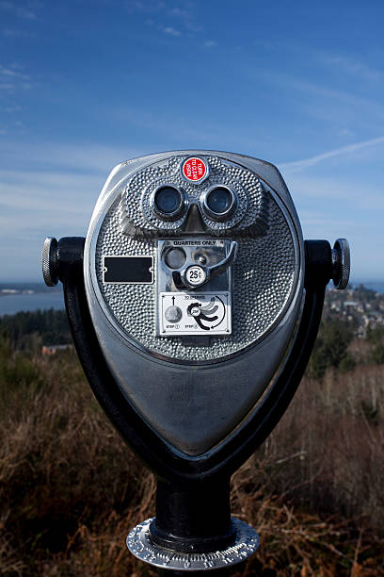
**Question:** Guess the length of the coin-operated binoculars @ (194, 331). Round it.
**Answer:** Roughly 0.55m.

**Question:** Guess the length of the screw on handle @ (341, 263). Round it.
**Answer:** Roughly 0.07m.

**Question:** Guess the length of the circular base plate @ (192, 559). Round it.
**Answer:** Roughly 0.17m.

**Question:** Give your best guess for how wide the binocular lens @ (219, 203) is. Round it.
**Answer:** About 0.05m.

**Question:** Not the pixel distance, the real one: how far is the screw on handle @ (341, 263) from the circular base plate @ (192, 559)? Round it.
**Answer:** It's about 0.45m.

